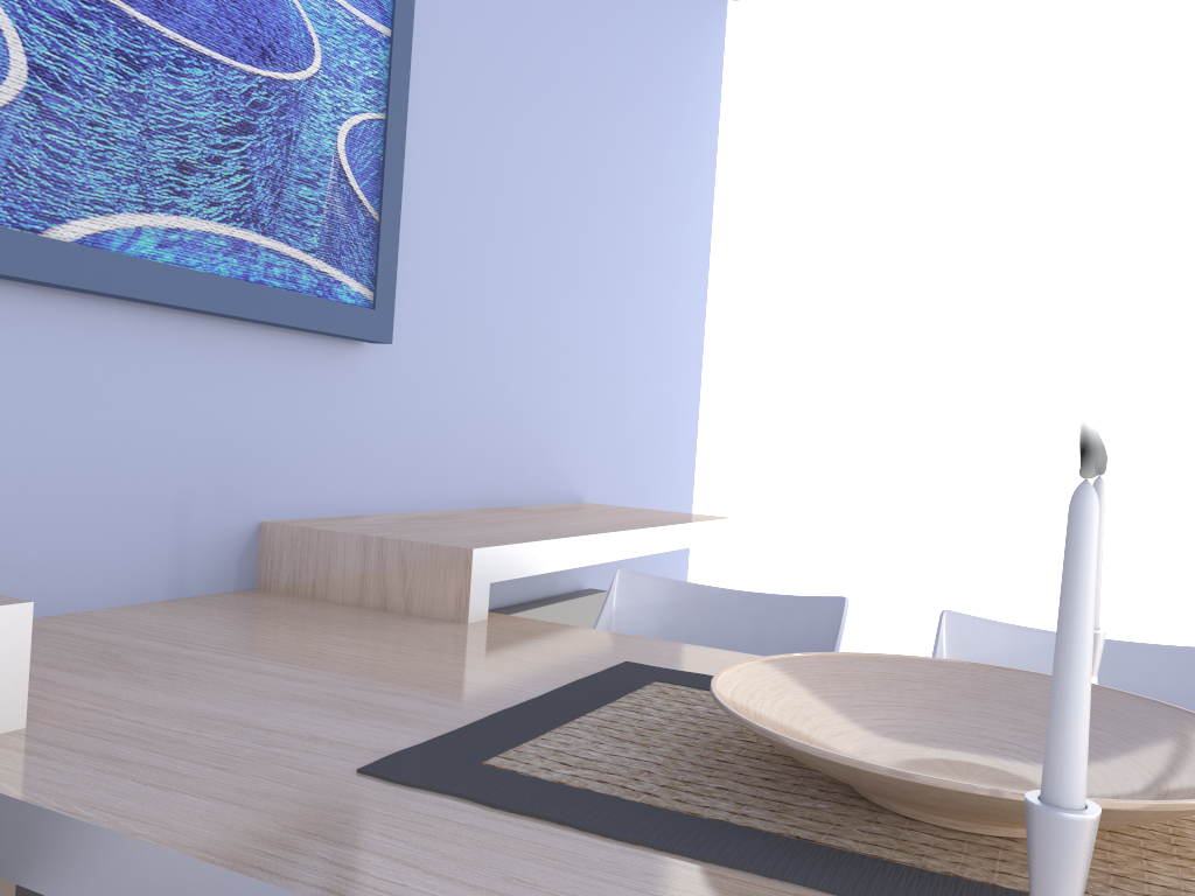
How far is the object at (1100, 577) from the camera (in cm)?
128.3
